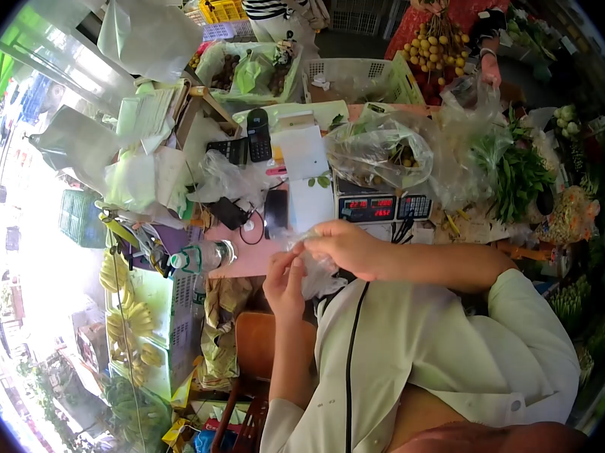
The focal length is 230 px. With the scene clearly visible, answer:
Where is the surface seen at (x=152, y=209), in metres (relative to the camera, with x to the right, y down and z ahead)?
(-0.345, -0.040, 0.456)

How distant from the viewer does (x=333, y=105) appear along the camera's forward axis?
2.669 feet

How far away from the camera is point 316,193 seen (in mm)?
745

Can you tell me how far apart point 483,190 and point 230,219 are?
0.877m

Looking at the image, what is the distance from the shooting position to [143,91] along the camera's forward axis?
41.9 cm

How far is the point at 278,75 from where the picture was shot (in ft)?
2.962

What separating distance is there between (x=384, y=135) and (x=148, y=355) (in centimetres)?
155.8

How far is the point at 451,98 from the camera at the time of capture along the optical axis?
56.7 cm

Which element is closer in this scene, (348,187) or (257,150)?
(348,187)

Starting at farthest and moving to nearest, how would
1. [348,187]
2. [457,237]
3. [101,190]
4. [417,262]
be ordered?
[457,237] → [348,187] → [101,190] → [417,262]

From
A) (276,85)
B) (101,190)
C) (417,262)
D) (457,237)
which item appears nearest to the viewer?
(417,262)

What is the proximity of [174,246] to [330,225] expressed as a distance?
17.68 inches

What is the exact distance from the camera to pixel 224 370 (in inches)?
40.41

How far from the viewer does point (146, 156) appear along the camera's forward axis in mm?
447

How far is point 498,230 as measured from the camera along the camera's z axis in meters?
0.740

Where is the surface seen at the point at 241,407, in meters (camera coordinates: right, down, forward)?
(-0.352, 1.054, 1.013)

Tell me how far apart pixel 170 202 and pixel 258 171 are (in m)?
0.307

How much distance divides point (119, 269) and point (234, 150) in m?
1.049

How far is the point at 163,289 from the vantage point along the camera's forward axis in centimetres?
104.8

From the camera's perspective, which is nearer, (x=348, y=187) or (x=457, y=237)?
(x=348, y=187)

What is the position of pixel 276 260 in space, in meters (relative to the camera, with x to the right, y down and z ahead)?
(-0.050, 0.063, 0.434)

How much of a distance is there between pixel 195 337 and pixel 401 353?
1.605 metres
